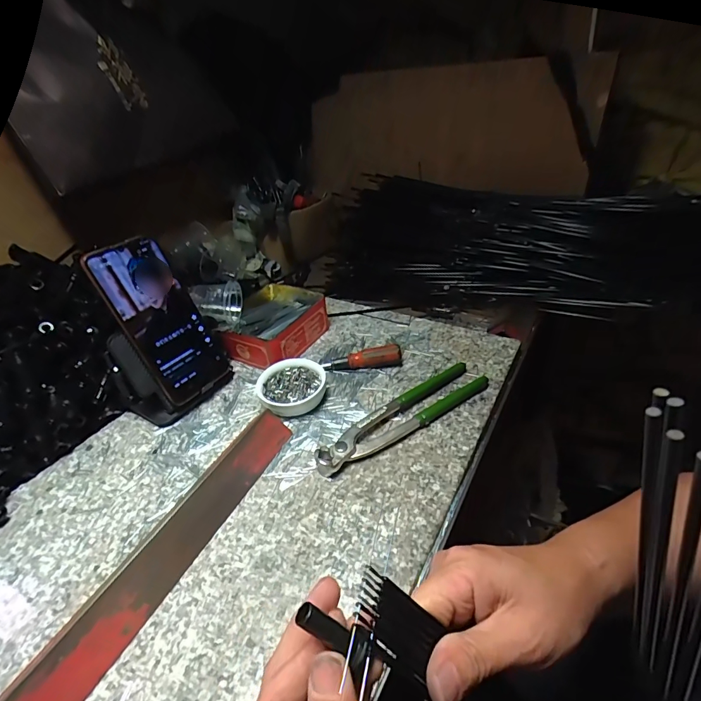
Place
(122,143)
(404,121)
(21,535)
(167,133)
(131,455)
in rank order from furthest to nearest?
(404,121) > (167,133) > (122,143) > (131,455) > (21,535)

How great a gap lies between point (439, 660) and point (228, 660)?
141 millimetres

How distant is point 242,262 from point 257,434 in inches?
18.38

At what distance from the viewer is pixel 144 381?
0.408m

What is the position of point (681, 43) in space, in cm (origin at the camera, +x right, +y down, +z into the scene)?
(47.2, -43.7, 57.6)

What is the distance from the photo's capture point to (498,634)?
19.9 cm

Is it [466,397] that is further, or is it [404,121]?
[404,121]

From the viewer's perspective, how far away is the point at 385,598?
0.648 ft

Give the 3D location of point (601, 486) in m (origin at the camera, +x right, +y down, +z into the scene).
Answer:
(0.704, 0.383, 1.133)

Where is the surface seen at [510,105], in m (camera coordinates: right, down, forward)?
(0.250, -0.381, 0.628)

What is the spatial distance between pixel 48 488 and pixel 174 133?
602 millimetres

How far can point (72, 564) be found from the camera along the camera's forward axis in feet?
1.019

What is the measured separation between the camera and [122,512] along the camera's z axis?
34.6 cm

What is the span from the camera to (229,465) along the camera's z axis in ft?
1.146

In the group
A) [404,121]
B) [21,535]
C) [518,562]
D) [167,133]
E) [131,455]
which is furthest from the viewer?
[404,121]

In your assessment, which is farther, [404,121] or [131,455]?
[404,121]

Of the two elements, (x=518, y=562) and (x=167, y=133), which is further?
(x=167, y=133)

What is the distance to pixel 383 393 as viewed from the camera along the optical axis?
439 millimetres

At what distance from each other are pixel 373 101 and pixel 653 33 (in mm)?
461

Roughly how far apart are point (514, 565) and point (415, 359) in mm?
288

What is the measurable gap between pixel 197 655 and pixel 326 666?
0.442 ft

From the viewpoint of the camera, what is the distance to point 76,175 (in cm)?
49.5

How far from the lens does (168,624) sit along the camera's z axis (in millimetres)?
271
